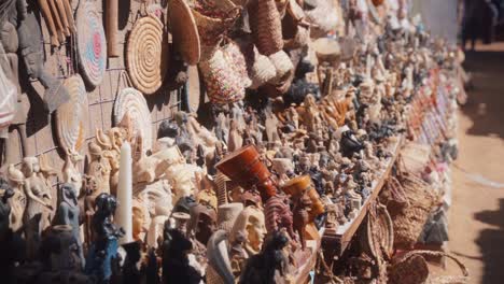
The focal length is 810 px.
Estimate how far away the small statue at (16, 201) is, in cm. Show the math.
Edges: (13, 164), (16, 230)
Physical size ≈ 14.9 cm
Size in pixels = √((16 - 13)² + (230 - 164)²) = 66 px
Depth = focal length · physical size / size in pixels = 810 · 14.9 / 66 = 182.9 cm
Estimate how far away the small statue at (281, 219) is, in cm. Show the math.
Edges: (285, 196), (291, 237)
Physical size ≈ 11.2 cm
Size in pixels = √((291 - 285)² + (237 - 196)²) = 41 px
Depth = focal length · physical size / size in pixels = 810 · 11.2 / 41 = 221.3 cm
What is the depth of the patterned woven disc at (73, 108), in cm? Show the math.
Edges: (73, 74), (71, 151)
Physical size ≈ 21.2 cm
Size in pixels = √((73 - 71)² + (151 - 74)²) = 77 px
Depth = focal length · physical size / size in pixels = 810 · 21.2 / 77 = 223.0 cm
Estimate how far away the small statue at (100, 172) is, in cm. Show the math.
Edges: (97, 143), (94, 197)
Physical size ≈ 14.7 cm
Size in pixels = √((97 - 94)² + (197 - 143)²) = 54 px
Depth = focal length · physical size / size in pixels = 810 · 14.7 / 54 = 220.5 cm
